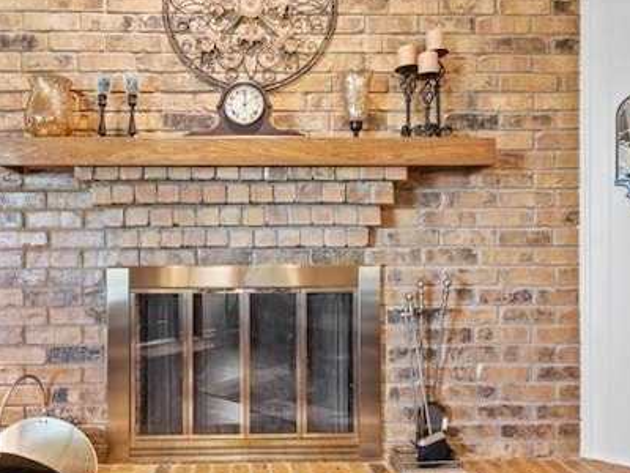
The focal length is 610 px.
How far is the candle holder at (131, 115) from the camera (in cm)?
243.4
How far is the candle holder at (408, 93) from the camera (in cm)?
247.3
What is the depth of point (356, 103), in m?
2.412
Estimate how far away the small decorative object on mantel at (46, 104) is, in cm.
233.8
